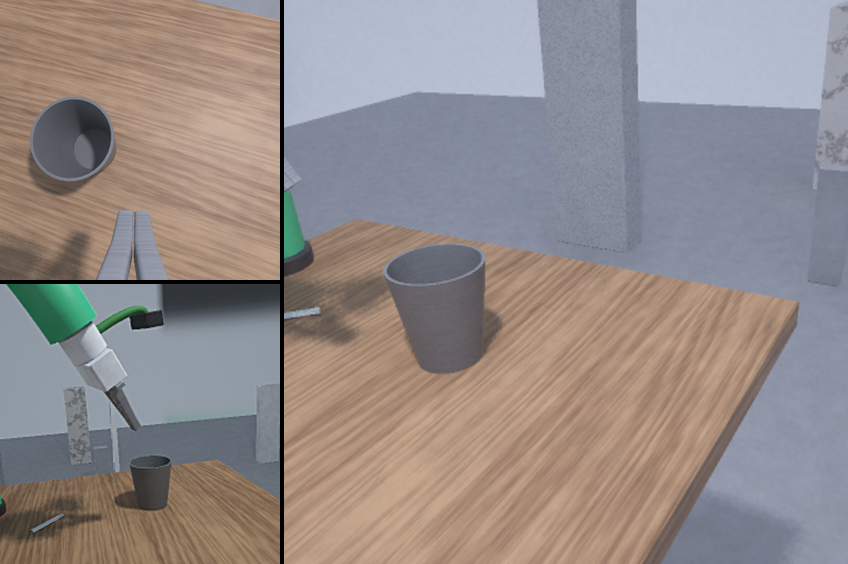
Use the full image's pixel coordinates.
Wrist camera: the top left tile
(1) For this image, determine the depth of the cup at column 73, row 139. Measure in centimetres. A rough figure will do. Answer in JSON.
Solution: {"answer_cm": 34}
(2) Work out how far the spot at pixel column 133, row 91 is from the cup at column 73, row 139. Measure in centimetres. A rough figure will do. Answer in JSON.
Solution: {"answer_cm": 11}
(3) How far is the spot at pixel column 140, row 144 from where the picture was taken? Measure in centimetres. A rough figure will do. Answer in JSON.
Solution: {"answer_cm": 35}
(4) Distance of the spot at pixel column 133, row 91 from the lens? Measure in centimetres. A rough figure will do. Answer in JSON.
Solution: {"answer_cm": 36}
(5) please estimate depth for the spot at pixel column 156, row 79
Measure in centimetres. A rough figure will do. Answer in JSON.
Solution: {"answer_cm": 36}
